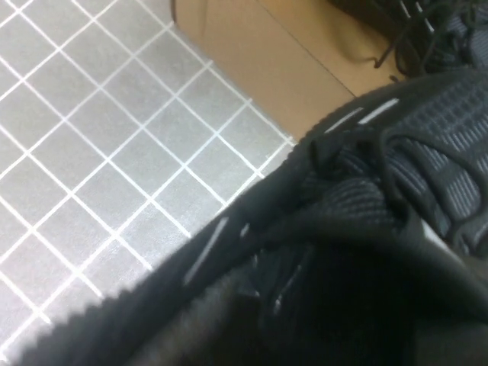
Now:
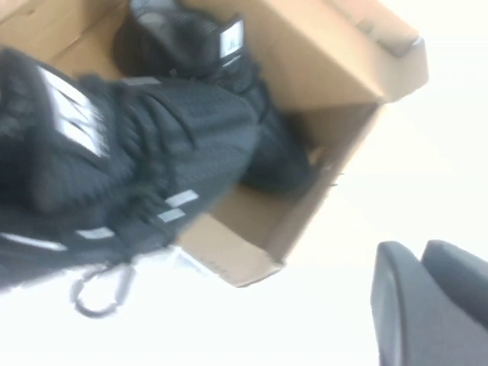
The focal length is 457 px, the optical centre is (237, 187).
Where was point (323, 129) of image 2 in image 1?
out of view
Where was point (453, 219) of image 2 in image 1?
out of view
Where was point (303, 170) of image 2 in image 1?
out of view
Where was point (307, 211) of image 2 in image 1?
out of view
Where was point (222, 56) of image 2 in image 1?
out of view
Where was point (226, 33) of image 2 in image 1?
out of view
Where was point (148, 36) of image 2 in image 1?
out of view
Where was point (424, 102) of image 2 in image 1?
out of view
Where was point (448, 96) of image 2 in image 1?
out of view
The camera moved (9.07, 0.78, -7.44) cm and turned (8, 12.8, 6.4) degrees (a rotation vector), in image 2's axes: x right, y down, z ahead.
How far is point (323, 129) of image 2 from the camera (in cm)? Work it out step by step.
Match in image 1: out of view, so can't triangulate
Depth by eye ~ 53.8 cm
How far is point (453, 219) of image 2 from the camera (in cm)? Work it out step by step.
Match in image 1: out of view, so can't triangulate
Depth by eye ~ 59.8 cm
